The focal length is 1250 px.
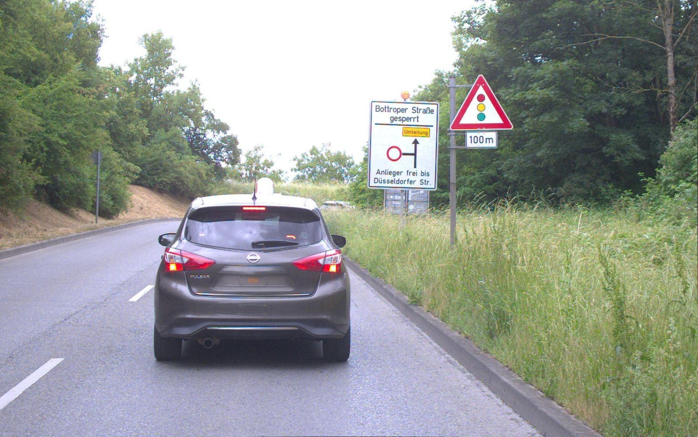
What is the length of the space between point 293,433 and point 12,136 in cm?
2730

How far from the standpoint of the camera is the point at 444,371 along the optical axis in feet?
36.6

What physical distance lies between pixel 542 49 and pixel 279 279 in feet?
90.0

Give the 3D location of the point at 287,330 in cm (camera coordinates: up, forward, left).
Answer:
(-98, 1059, 50)

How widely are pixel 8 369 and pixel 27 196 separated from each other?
1037 inches

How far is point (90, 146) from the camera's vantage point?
40.8m

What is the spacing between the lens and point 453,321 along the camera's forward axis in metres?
13.8

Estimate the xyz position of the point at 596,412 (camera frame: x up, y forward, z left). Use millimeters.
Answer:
(-1214, 7684, -1539)

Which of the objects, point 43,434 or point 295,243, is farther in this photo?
point 295,243

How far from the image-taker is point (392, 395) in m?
9.60

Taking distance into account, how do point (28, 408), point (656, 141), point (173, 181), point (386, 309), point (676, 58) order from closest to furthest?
1. point (28, 408)
2. point (386, 309)
3. point (676, 58)
4. point (656, 141)
5. point (173, 181)

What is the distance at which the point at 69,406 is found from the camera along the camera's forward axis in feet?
29.2

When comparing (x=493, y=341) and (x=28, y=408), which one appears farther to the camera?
(x=493, y=341)

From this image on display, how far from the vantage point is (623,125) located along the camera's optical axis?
38771 mm

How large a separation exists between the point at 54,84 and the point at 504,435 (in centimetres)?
3311

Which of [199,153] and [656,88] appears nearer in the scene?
[656,88]

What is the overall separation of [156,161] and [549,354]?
68460mm

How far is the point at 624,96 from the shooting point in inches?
1409

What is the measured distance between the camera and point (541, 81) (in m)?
36.3

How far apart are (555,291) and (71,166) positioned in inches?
1221

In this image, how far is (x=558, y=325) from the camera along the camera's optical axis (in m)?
9.72

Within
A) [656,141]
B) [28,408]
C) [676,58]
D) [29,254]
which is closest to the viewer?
[28,408]

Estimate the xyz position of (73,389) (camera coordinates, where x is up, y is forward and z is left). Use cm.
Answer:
(-136, 976, 214)
